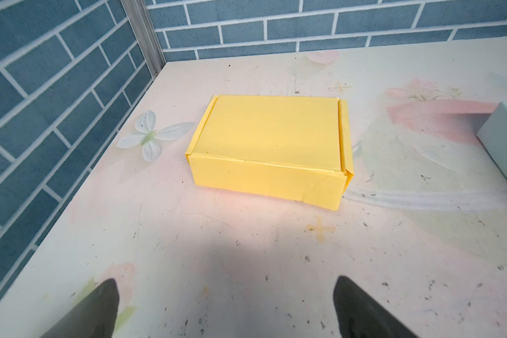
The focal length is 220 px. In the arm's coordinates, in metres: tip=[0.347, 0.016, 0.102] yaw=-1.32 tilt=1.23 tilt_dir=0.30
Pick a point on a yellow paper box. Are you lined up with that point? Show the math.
Yellow paper box: pixel (270, 145)
Where the gripper would land if lowered straight down: (240, 328)
Error right in the picture ≈ 0.042 m
Error up in the picture ≈ 0.129 m
Picture right, in the arm's axes = (cos(yaw), sin(yaw)) = (cos(-1.32), sin(-1.32)) = (0.248, -0.969)
Picture up, in the arm's axes = (-sin(yaw), cos(yaw)) = (0.969, 0.248)
Move = error right * picture right + error up * picture up = 0.042 * (0.248, -0.969) + 0.129 * (0.969, 0.248) = (0.135, -0.009) m
Goal = tip + move = (0.347, 0.016) + (0.135, -0.009) = (0.482, 0.007) m
Length of the move = sqrt(0.135^2 + (-0.009)^2) = 0.135 m
Lined up (within 0.02 m)? 0.135 >= 0.02, so no
